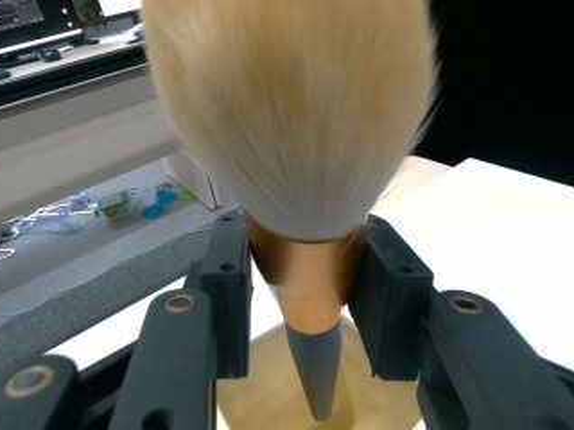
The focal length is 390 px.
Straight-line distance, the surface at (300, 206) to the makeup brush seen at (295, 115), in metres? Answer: 0.019 metres
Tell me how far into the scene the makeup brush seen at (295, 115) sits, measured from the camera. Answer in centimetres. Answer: 5.9 centimetres
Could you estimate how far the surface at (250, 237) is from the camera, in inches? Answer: 3.6 inches
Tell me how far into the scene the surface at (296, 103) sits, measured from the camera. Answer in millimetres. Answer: 58 millimetres
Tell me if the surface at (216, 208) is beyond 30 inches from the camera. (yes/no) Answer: yes
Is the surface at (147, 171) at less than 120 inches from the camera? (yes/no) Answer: yes
